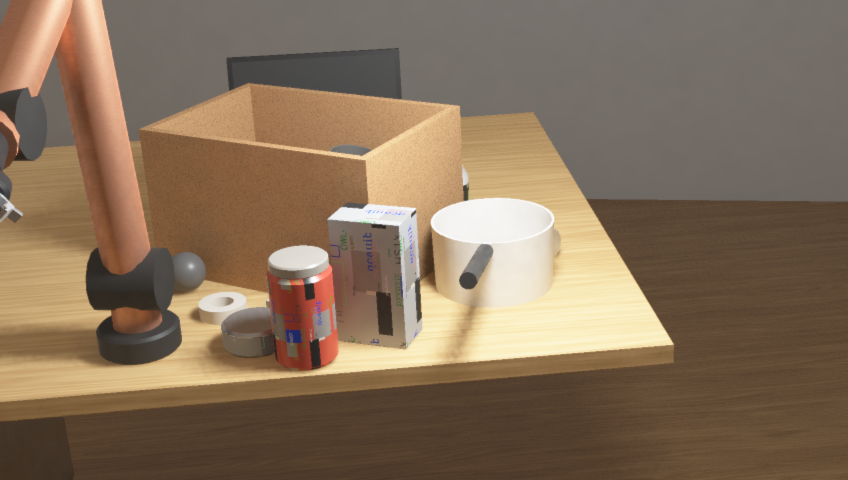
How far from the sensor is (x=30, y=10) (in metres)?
1.349

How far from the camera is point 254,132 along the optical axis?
199.9 centimetres

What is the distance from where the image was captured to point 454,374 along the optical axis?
1557mm

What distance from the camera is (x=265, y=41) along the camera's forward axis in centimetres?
415.0

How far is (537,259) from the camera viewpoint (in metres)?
1.684

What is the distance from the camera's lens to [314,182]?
65.19 inches

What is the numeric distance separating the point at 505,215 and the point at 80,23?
0.683 metres

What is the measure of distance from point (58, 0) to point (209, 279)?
0.563 metres

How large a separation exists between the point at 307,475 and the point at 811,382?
1.215m

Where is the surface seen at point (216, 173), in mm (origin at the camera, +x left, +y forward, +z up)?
(288, 1736, 92)

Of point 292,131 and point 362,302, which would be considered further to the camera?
point 292,131

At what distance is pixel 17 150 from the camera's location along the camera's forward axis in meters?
1.329

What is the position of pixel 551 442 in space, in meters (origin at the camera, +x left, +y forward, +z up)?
(-0.284, 2.782, -0.451)

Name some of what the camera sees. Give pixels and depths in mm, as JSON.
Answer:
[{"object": "can", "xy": [248, 333], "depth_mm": 1573}, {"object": "ball", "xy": [188, 271], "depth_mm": 1755}]

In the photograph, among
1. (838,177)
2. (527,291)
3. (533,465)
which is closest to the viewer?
(527,291)

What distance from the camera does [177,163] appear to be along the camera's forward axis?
5.793 ft

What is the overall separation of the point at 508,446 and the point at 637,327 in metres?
1.217

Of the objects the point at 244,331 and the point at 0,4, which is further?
the point at 0,4
